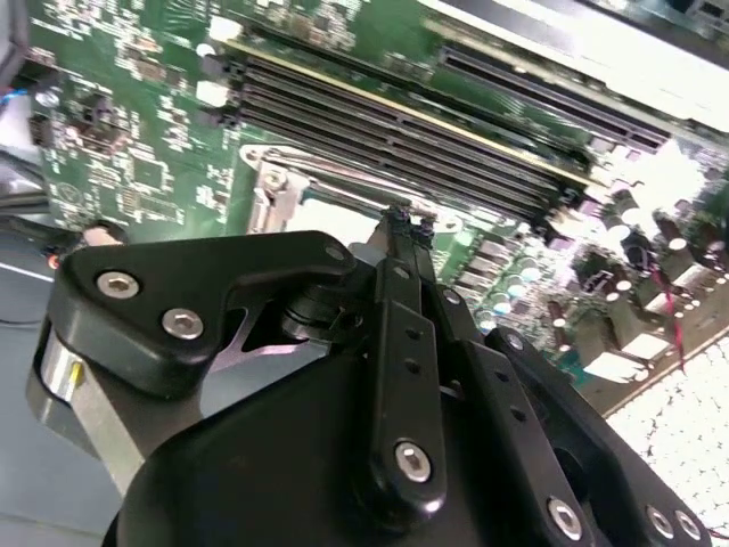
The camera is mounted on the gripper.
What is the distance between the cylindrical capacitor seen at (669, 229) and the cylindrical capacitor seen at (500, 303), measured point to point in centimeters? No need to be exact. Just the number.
8

